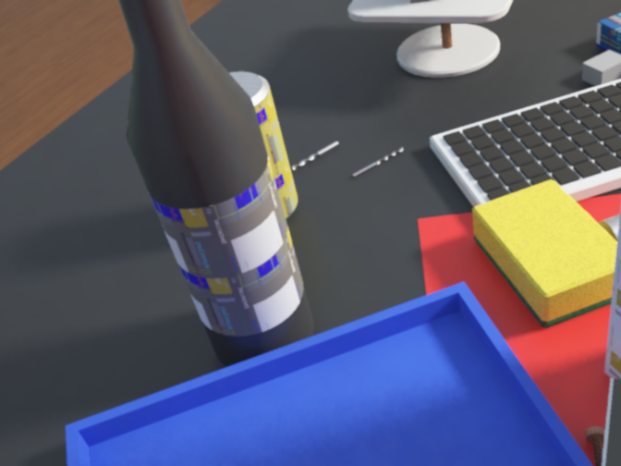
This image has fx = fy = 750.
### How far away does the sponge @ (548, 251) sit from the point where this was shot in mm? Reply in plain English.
513 mm from the camera.

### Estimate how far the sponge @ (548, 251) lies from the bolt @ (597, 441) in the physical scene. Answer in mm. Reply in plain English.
About 137 mm, straight-line.

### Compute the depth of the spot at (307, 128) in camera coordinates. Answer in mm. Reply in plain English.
759 mm or so.

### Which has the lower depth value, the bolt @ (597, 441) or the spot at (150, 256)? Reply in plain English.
Pretty sure it's the bolt @ (597, 441).

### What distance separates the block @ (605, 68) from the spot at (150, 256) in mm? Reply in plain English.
Around 458 mm.

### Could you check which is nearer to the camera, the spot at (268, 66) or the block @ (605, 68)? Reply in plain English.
Looks like the block @ (605, 68).

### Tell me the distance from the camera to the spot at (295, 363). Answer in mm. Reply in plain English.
Somewhere near 511 mm.

